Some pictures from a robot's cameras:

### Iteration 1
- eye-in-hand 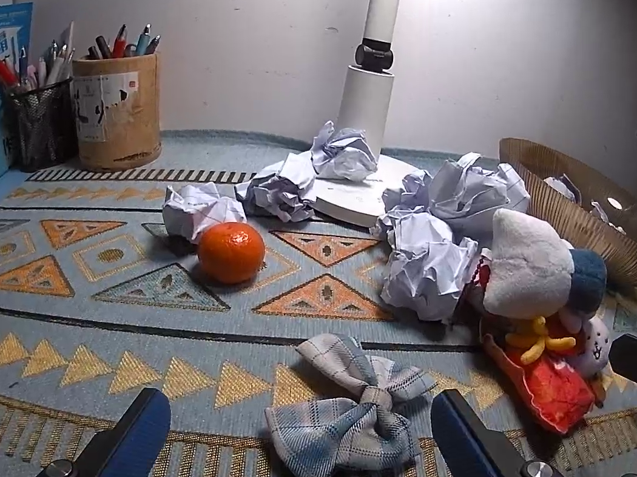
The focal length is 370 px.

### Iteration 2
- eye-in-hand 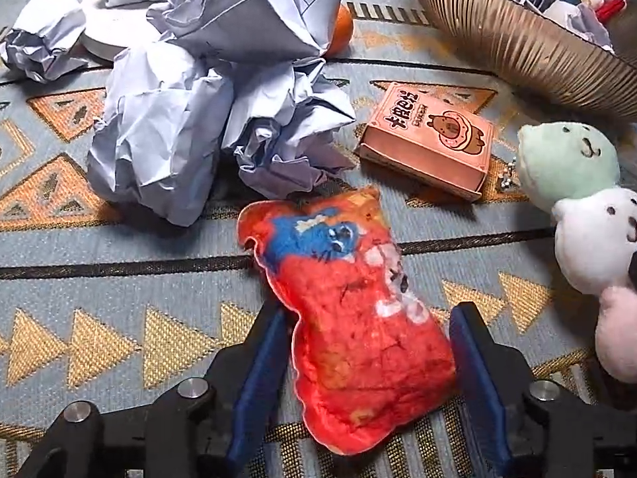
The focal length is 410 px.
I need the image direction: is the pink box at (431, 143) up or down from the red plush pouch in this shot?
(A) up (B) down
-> (A)
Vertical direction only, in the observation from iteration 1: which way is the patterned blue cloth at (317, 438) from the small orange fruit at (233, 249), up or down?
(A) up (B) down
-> (B)
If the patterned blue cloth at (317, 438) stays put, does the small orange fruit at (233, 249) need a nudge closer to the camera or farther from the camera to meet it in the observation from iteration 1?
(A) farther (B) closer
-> (B)
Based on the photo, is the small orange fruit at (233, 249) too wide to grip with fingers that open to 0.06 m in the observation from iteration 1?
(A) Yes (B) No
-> (B)
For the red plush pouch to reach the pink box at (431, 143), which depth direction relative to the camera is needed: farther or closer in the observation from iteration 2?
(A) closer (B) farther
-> (B)
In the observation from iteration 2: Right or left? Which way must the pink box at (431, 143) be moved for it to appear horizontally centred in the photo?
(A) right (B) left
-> (B)
